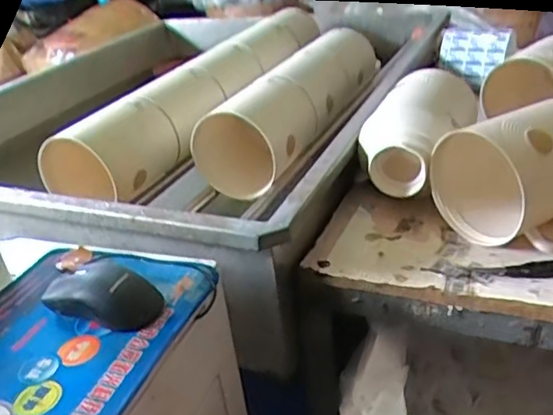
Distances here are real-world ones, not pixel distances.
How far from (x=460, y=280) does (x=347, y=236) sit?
5.75 inches

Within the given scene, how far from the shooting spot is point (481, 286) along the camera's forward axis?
0.595 metres

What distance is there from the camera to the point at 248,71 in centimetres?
111.5

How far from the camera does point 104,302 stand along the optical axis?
503 mm

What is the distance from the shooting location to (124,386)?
17.44 inches

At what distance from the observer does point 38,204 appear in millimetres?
720

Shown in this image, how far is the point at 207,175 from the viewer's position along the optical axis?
0.892m

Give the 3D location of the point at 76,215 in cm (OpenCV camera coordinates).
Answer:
(-24.2, 1.0, 69.0)

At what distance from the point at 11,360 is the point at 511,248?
511 millimetres

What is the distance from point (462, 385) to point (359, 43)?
0.637 m

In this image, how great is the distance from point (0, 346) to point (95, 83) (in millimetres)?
1290

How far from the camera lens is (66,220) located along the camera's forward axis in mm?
702

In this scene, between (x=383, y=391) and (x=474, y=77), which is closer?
(x=383, y=391)

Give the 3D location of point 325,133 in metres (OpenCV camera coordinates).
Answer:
(0.083, -0.125, 0.968)

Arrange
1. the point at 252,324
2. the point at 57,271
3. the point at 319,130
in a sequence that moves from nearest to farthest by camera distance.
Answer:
the point at 57,271 → the point at 252,324 → the point at 319,130

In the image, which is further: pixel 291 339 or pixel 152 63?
pixel 152 63

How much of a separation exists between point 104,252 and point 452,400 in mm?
555

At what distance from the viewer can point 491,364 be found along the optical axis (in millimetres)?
851

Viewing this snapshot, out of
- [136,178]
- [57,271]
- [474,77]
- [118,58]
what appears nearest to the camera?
[57,271]

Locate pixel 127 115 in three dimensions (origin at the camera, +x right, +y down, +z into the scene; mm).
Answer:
(-221, -137, 852)

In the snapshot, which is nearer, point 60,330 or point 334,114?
point 60,330

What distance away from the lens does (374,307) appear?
0.647 metres

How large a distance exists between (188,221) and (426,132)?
12.38 inches
